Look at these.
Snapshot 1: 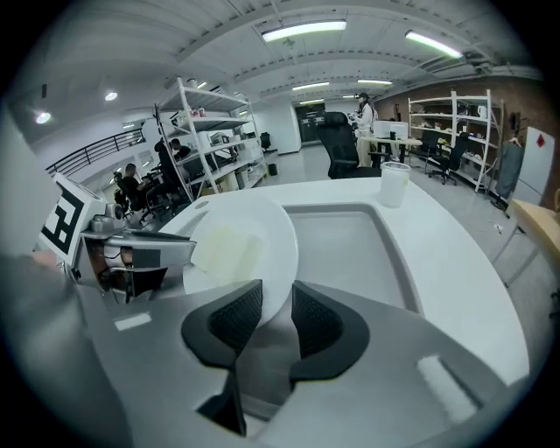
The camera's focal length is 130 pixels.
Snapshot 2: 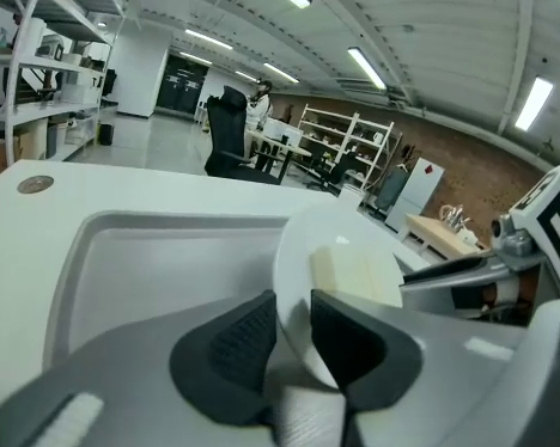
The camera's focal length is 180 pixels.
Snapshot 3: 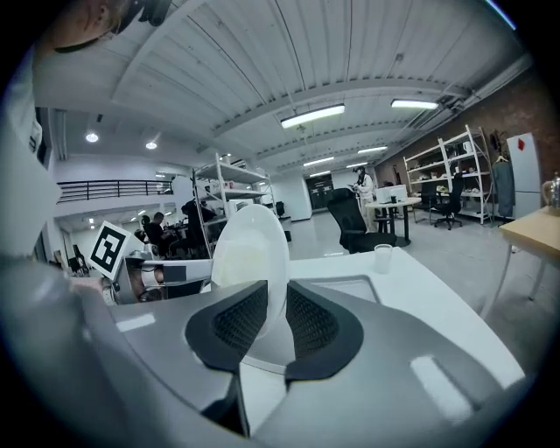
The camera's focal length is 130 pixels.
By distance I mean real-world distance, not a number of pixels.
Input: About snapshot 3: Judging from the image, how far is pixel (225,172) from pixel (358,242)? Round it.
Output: 2.1 m
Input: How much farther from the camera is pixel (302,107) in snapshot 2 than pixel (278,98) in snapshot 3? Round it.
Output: 2.9 m
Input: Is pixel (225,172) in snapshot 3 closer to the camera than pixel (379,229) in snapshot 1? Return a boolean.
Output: False
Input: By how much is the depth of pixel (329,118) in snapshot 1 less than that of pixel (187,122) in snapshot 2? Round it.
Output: 3.8 m
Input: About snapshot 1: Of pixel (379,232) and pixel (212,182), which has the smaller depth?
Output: Pixel (379,232)
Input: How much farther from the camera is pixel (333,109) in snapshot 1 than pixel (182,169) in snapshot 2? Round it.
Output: 1.9 m
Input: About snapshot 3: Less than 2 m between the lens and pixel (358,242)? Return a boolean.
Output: True
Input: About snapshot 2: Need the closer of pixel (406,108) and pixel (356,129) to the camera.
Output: Pixel (406,108)
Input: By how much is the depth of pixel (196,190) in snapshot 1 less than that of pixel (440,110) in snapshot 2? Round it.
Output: 0.6 m
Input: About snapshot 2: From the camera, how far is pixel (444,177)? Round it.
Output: 2.6 m
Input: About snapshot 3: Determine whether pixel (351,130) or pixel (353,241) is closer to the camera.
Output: Pixel (353,241)
